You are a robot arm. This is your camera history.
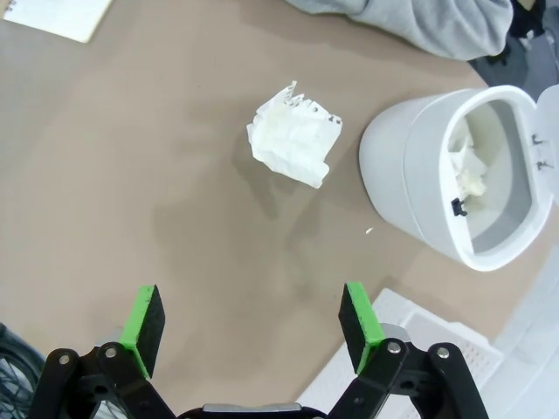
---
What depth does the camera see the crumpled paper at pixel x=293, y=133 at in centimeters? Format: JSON {"value_cm": 27.2}
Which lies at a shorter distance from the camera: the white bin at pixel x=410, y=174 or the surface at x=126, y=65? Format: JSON {"value": "white bin at pixel x=410, y=174"}
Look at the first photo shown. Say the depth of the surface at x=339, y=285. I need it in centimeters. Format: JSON {"value_cm": 33.5}
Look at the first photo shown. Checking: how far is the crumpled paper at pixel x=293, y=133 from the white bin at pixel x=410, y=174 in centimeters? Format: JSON {"value_cm": 11.0}
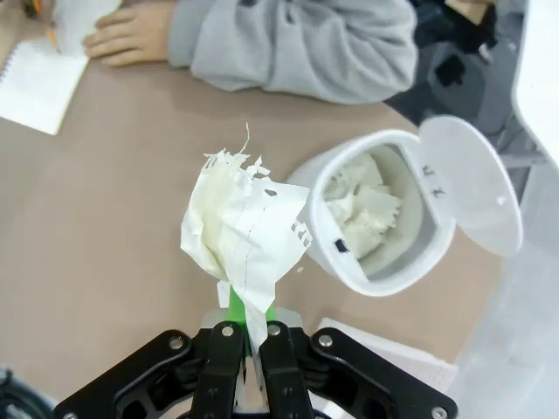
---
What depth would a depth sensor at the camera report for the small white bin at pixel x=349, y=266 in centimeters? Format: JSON {"value_cm": 25.2}
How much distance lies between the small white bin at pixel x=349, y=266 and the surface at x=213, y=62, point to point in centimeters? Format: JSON {"value_cm": 23.7}
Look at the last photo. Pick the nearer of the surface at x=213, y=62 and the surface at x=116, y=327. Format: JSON {"value": "surface at x=213, y=62"}
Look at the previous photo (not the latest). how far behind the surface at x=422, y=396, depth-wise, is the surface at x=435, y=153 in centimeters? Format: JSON {"value_cm": 9.1}
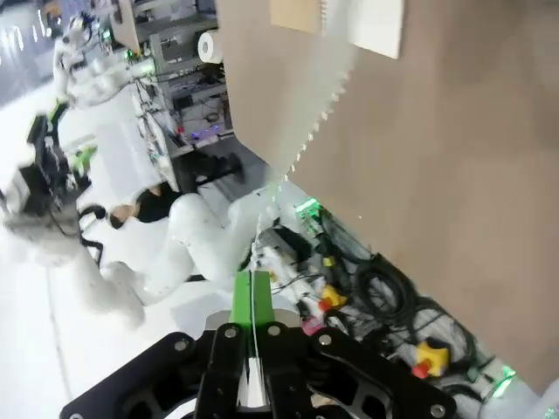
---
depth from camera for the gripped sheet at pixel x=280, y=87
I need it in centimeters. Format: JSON {"value_cm": 59.3}
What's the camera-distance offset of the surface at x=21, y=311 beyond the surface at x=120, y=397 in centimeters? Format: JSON {"value_cm": 179.1}
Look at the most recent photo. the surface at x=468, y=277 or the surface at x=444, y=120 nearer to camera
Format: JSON {"value": "surface at x=444, y=120"}
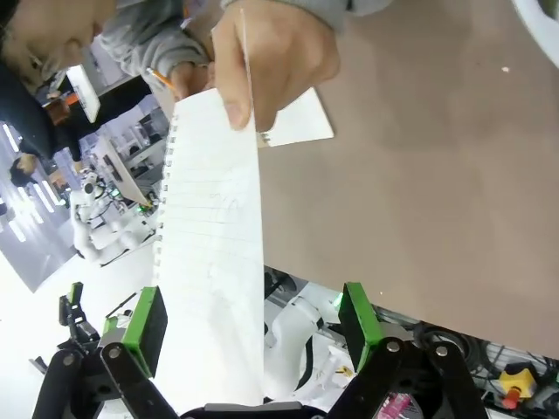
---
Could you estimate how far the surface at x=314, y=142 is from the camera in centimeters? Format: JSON {"value_cm": 42.4}
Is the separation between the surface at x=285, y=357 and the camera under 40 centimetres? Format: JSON {"value": false}
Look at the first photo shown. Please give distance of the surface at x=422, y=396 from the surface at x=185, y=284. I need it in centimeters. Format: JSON {"value_cm": 26.4}
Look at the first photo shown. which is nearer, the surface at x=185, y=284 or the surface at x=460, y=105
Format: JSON {"value": "surface at x=460, y=105"}
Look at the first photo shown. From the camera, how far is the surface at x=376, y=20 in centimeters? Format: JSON {"value_cm": 24.8}
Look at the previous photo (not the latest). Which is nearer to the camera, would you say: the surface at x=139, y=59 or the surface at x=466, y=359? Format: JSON {"value": "surface at x=466, y=359"}
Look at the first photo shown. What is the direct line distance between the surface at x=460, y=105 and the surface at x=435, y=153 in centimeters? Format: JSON {"value_cm": 3.9}
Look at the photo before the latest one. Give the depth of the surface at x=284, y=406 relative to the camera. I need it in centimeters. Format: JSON {"value_cm": 7.2}
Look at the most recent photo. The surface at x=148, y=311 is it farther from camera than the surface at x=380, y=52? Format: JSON {"value": false}
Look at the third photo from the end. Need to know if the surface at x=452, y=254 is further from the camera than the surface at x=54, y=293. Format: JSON {"value": true}
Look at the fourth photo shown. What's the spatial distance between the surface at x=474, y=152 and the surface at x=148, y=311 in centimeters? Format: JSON {"value_cm": 29.4}
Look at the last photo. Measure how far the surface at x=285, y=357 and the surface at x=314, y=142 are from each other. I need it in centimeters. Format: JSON {"value_cm": 57.4}
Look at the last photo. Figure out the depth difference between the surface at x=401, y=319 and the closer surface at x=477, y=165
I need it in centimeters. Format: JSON {"value_cm": 54.0}
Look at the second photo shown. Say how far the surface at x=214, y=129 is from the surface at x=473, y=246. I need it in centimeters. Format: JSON {"value_cm": 41.2}
